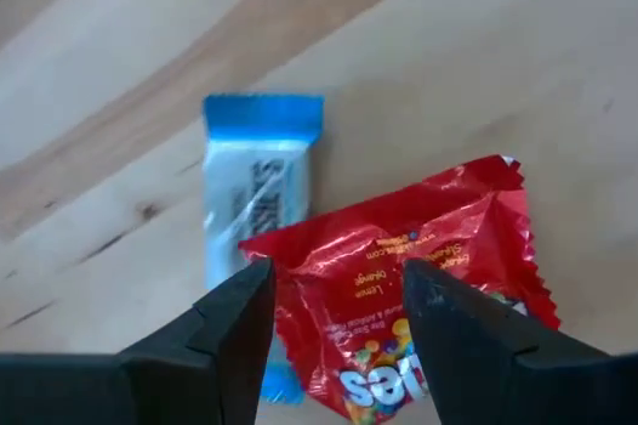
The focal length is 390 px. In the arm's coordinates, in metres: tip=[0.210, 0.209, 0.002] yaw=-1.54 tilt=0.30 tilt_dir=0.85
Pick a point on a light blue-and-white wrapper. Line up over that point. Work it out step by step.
Light blue-and-white wrapper: at (258, 182)
Going straight down, the gripper lands at: (344, 278)
Gap right in the picture ≈ -0.026 m
Gap up in the picture ≈ 0.027 m
Picture right, in the arm's axes = (cos(yaw), sin(yaw)) = (cos(-1.54), sin(-1.54)) = (0.031, -1.000)
Picture up, in the arm's axes = (-sin(yaw), cos(yaw)) = (1.000, 0.031)
Move = gap right · picture right + gap up · picture up = -0.026 · (0.031, -1.000) + 0.027 · (1.000, 0.031) = (0.026, 0.027) m
Goal = tip + move = (0.210, 0.209) + (0.026, 0.027) = (0.236, 0.236) m
Distance to move = √(0.026² + 0.027²) = 0.037 m
Already lined up (within 0.02 m)? 0.037 ≥ 0.02, so no
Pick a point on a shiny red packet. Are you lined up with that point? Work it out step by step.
Shiny red packet: at (366, 272)
Going straight down, the gripper lands at: (344, 278)
Gap right in the picture ≈ 0.006 m
Gap up in the picture ≈ 0.002 m
Picture right, in the arm's axes = (cos(yaw), sin(yaw)) = (cos(-1.54), sin(-1.54)) = (0.031, -1.000)
Picture up, in the arm's axes = (-sin(yaw), cos(yaw)) = (1.000, 0.031)
Move = gap right · picture right + gap up · picture up = 0.006 · (0.031, -1.000) + 0.002 · (1.000, 0.031) = (0.002, -0.006) m
Goal = tip + move = (0.210, 0.209) + (0.002, -0.006) = (0.212, 0.203) m
Distance to move = √(0.002² + (-0.006)²) = 0.006 m
Lined up (within 0.02 m)? 0.006 < 0.02, so yes
